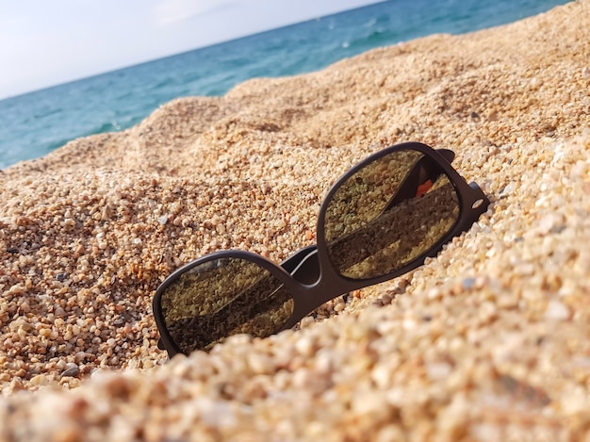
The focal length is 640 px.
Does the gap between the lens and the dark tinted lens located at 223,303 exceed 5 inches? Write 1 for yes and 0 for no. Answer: 1
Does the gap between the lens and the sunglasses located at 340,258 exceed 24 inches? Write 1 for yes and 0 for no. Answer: 0
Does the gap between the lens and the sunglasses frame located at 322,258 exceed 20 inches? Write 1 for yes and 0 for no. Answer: 0
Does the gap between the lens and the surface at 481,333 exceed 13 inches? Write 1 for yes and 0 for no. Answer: 0
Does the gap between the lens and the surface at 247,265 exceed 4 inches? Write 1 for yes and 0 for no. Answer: 1
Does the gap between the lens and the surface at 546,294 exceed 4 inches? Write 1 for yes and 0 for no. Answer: 1
